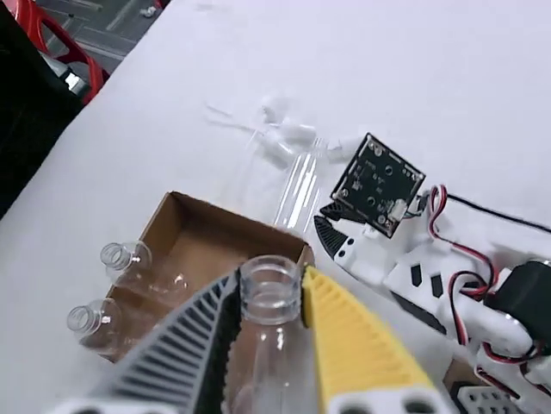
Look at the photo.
Range to pixel [294, 205]?
=> Somewhere near 15.8 inches.
From the camera's viewpoint, is pixel [474, 291] closer in than the cardboard box at [225, 227]? Return a boolean.
=> true
What's the z-distance of pixel [145, 74] from the camera?
=> I'd estimate 19.6 inches.
depth from camera for pixel [224, 193]
=> It's 16.5 inches away.
Depth order question: does pixel [414, 137] come after pixel [467, 396] going away from the camera? Return a boolean.
=> true
